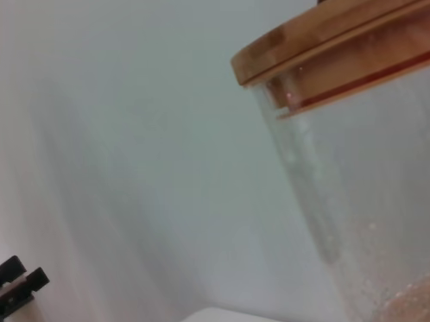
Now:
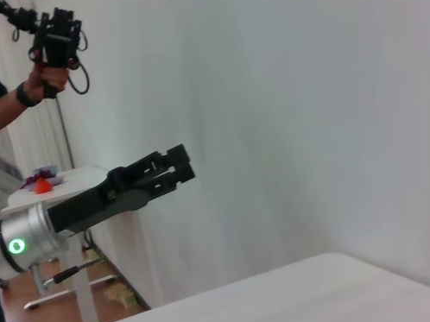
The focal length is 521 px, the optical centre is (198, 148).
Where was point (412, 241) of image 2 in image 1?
[262, 280]
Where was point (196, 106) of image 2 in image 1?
[65, 191]
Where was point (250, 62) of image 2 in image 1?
[100, 142]
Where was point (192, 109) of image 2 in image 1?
[62, 194]
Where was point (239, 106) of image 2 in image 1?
[101, 184]
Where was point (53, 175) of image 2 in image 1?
out of view
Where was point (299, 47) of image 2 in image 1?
[135, 124]
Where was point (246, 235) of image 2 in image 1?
[136, 307]
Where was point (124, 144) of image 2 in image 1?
[10, 240]
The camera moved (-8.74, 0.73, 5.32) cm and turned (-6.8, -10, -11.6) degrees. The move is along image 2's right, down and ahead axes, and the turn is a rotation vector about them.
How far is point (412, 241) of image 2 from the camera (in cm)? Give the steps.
Same point in image 1: (262, 280)
Lens distortion: small
Corrected for the turn = (262, 280) rotated by (6.8, 10, 11.6) degrees = (332, 239)
Disparity in x = 332 − 412 = -80 px
Pixels from centre = 332 − 198 = 134 px
Depth = (focal length × move right − pixels from centre × move ahead) ÷ disparity = (521 × (-8.74) − 134 × 5.32) ÷ (-80) = (-4553.54 − 712.88) ÷ (-80) = -5266.42 ÷ (-80) = 65.8 cm
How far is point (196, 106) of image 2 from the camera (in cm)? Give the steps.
Same point in image 1: (65, 191)
Lens distortion: small
Corrected for the turn = (65, 191) rotated by (6.8, 10, 11.6) degrees = (159, 111)
Disparity in x = 159 − 196 = -37 px
Pixels from centre = 159 − 198 = -39 px
Depth = (focal length × move right − pixels from centre × move ahead) ÷ disparity = (521 × (-8.74) − (-39) × 5.32) ÷ (-37) = (-4553.54 − (-207.48)) ÷ (-37) = -4346.06 ÷ (-37) = 117.5 cm
